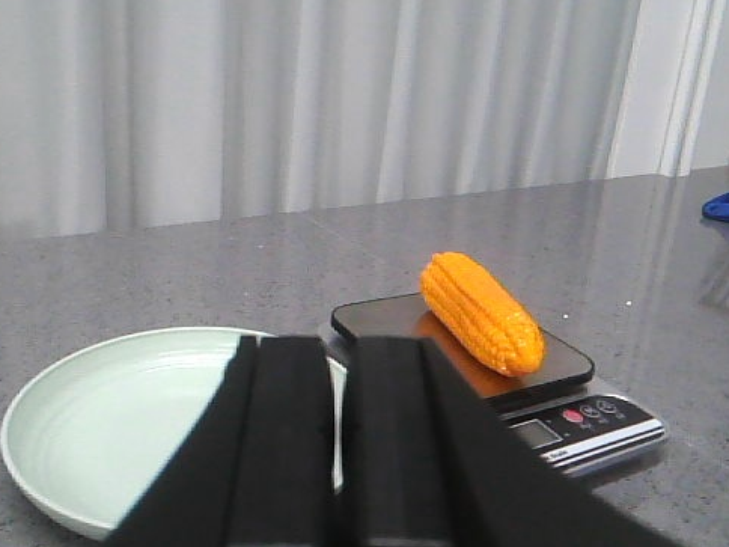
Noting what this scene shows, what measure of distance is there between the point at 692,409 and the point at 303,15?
543 millimetres

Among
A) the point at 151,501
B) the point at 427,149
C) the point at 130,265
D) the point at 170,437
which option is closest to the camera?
the point at 151,501

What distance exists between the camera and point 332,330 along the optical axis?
0.571m

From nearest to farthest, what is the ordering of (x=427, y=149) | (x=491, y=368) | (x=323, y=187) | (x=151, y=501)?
1. (x=151, y=501)
2. (x=491, y=368)
3. (x=323, y=187)
4. (x=427, y=149)

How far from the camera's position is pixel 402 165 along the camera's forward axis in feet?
3.056

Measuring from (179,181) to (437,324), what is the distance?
0.377 m

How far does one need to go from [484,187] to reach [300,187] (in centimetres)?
29.8

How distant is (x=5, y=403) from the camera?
453 millimetres

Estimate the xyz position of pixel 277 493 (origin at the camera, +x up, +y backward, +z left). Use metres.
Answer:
(-0.023, -0.081, 0.009)

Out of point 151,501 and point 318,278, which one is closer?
point 151,501

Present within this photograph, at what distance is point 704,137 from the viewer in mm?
1239

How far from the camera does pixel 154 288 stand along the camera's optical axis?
630 millimetres

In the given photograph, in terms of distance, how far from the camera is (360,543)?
0.256 feet

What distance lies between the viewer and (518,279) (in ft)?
2.353

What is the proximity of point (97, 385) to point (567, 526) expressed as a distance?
0.432 meters

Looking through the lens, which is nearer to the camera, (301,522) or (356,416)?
(301,522)

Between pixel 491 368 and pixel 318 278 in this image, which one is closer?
pixel 491 368

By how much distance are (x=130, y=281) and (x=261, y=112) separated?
0.265 metres

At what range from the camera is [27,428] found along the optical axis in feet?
1.315

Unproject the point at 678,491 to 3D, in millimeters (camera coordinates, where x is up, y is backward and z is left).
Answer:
(-119, -425, -172)

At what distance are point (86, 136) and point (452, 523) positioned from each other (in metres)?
0.702

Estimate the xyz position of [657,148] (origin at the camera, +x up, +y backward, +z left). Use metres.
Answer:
(0.201, -1.196, -0.469)

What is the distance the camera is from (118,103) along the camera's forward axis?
72.7cm
